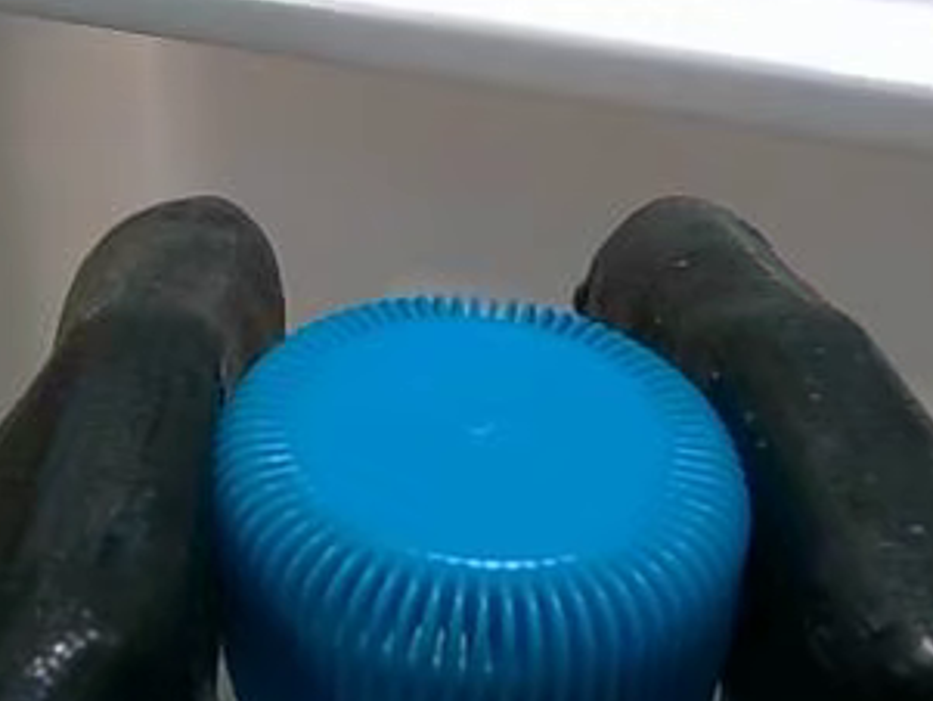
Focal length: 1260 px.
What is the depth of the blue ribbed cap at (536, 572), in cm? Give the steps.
Physical span ≈ 2.6 cm
Endpoints: (221, 572), (739, 572)
Span in the image = 739 - 221 = 518 px
Depth = focal length · physical span / span in the image = 1260 · 2.6 / 518 = 6.3 cm
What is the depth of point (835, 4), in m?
0.145
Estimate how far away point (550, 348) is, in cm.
7.4
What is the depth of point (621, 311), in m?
0.092
